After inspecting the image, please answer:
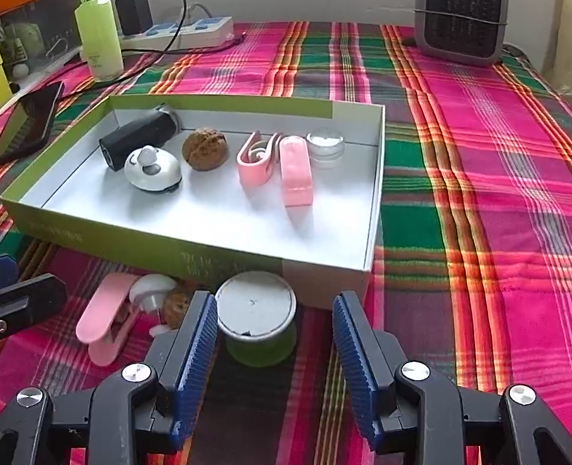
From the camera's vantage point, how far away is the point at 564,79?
50.2cm

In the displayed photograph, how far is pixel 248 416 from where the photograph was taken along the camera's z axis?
0.143 meters

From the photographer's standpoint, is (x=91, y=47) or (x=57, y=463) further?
(x=91, y=47)

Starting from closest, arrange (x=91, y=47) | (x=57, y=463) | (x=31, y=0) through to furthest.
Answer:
(x=57, y=463), (x=91, y=47), (x=31, y=0)

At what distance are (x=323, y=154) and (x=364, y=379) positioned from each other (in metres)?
0.182

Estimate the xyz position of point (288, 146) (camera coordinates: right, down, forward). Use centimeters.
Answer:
(0.1, -5.4, 22.8)

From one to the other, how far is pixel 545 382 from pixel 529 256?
0.081 m

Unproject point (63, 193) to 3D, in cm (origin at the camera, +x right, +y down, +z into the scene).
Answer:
(-17.3, -2.8, 24.8)

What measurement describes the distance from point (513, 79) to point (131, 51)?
0.538m

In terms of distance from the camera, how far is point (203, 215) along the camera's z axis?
0.225 m

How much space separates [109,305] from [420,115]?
0.925ft

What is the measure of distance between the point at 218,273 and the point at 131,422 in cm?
11.1

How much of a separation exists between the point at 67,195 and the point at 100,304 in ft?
0.443

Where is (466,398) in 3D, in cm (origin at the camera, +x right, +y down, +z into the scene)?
(4.4, 4.1, 7.5)

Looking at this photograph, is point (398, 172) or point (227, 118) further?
point (227, 118)

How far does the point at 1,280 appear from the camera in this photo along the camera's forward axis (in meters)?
0.146

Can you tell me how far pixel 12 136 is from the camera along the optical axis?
0.315 meters

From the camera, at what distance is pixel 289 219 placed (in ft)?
0.720

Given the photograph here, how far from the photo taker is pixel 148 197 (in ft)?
0.787

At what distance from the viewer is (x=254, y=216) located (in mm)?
222

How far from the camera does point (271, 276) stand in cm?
15.6

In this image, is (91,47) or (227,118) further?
(91,47)

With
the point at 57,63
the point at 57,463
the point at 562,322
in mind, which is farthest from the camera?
the point at 57,63
